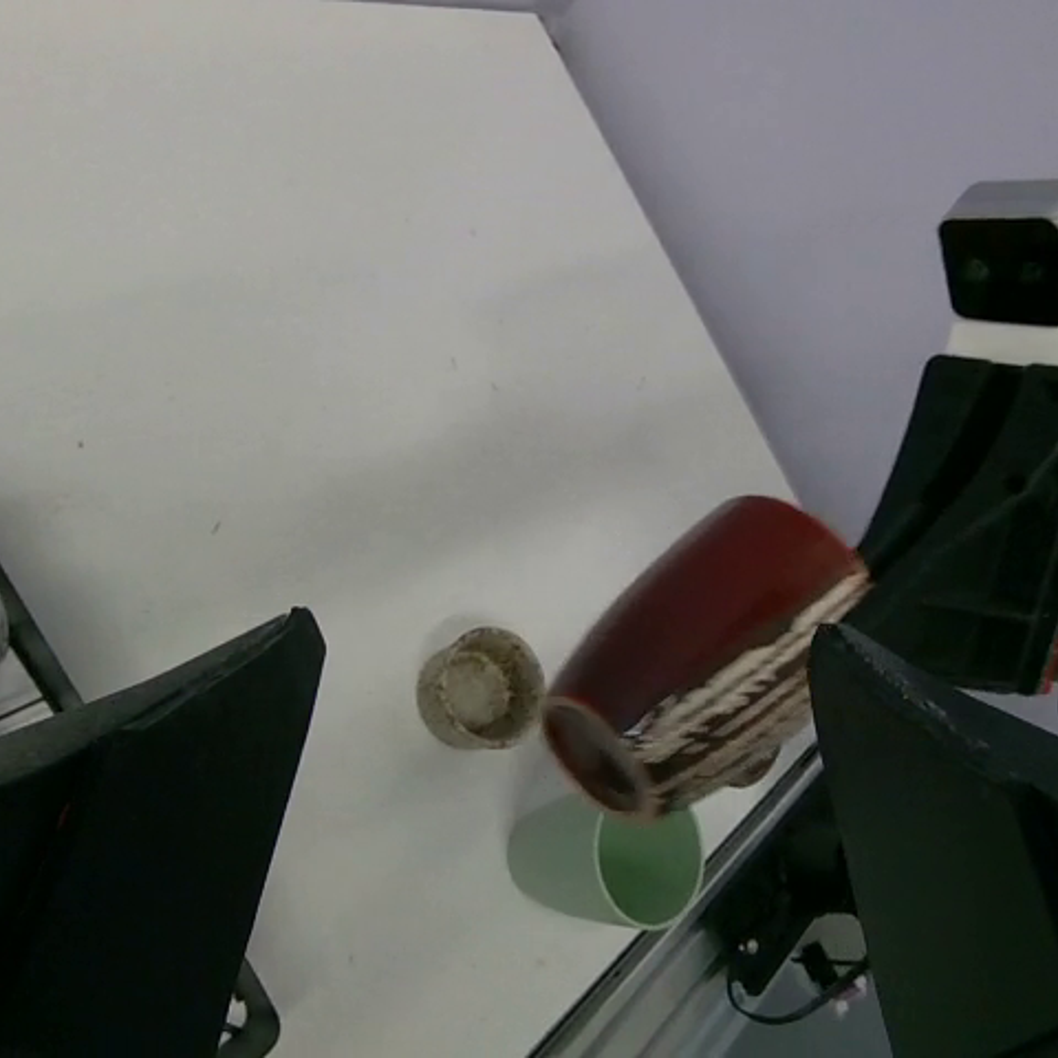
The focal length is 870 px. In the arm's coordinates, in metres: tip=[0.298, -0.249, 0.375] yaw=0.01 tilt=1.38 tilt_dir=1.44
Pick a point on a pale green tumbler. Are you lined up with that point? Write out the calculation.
Pale green tumbler: at (591, 865)
Where the gripper would land if it went straight down: (134, 829)
Offset right in the picture ~ 0.200 m
Offset up in the picture ~ -0.008 m
Picture right, in the arm's axes = (cos(yaw), sin(yaw)) = (cos(0.01), sin(0.01)) = (1.000, 0.010)
Picture up, in the arm's axes = (-sin(yaw), cos(yaw)) = (-0.010, 1.000)
Move = offset right * picture right + offset up * picture up = 0.200 * (1.000, 0.010) + (-0.008) * (-0.010, 1.000) = (0.200, -0.006) m
Goal = tip + move = (0.298, -0.249) + (0.200, -0.006) = (0.498, -0.255) m
Length of the move = sqrt(0.200**2 + (-0.006)**2) = 0.200 m
Lined up (within 0.02 m)? 0.200 >= 0.02, so no
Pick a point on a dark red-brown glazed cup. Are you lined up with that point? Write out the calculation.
Dark red-brown glazed cup: at (679, 695)
Where the gripper would land if it went straight down: (134, 829)
Offset right in the picture ~ 0.060 m
Offset up in the picture ~ 0.008 m
Picture right, in the arm's axes = (cos(yaw), sin(yaw)) = (cos(0.01), sin(0.01)) = (1.000, 0.010)
Picture up, in the arm's axes = (-sin(yaw), cos(yaw)) = (-0.010, 1.000)
Move = offset right * picture right + offset up * picture up = 0.060 * (1.000, 0.010) + 0.008 * (-0.010, 1.000) = (0.060, 0.009) m
Goal = tip + move = (0.298, -0.249) + (0.060, 0.009) = (0.358, -0.240) m
Length of the move = sqrt(0.060**2 + 0.009**2) = 0.061 m
Lined up (within 0.02 m)? 0.061 >= 0.02, so no
